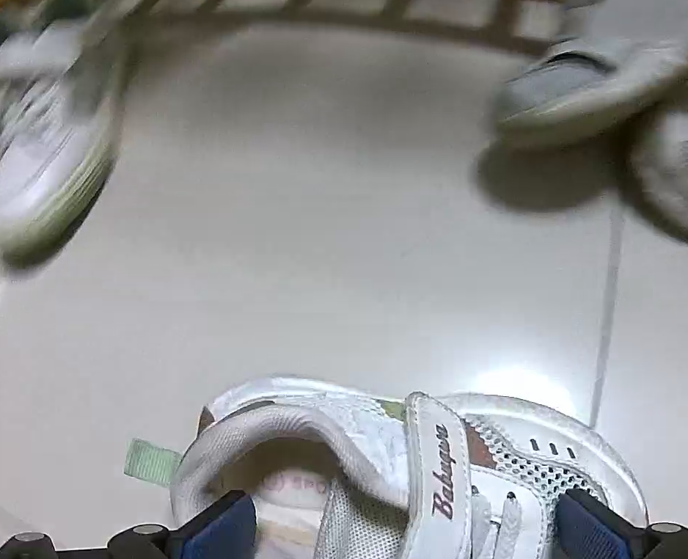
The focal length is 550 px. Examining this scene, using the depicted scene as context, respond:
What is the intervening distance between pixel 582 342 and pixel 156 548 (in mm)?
177

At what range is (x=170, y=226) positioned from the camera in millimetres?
261

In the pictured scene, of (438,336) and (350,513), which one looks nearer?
(350,513)

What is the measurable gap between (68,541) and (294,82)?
25.7 centimetres

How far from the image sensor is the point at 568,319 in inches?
8.21

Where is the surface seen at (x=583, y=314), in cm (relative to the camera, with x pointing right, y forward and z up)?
(9.7, 20.8, -1.2)

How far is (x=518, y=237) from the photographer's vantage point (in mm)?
229

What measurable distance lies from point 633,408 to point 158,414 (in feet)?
0.638

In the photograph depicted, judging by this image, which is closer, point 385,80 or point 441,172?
point 441,172

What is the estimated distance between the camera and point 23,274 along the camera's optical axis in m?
0.268

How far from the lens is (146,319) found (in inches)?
9.45

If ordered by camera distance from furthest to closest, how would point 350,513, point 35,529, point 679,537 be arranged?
point 35,529
point 350,513
point 679,537

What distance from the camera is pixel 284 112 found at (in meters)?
0.284

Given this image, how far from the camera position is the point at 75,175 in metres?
0.259

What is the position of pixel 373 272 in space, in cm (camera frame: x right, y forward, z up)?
(1.2, 23.1, 0.3)

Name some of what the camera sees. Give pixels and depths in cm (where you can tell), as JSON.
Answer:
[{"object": "small white strap shoe", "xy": [444, 466]}, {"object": "grey shoe", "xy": [620, 48], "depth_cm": 17.6}]

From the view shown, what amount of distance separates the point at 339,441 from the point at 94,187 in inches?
8.71

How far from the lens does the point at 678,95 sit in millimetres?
199
